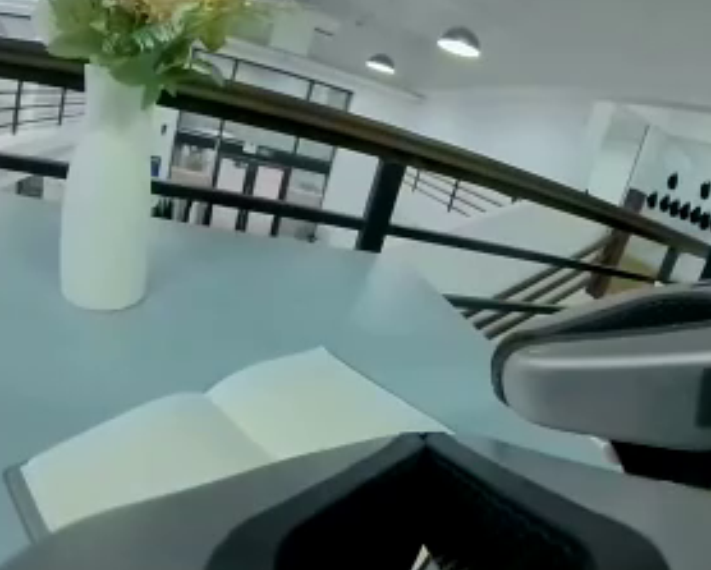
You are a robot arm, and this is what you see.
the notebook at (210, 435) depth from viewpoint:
28.2 centimetres
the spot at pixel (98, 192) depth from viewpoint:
34.1 centimetres
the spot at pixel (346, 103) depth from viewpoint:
571.8 centimetres
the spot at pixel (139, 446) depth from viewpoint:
25.3 centimetres
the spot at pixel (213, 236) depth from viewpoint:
66.4 centimetres
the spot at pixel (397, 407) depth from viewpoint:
37.9 centimetres
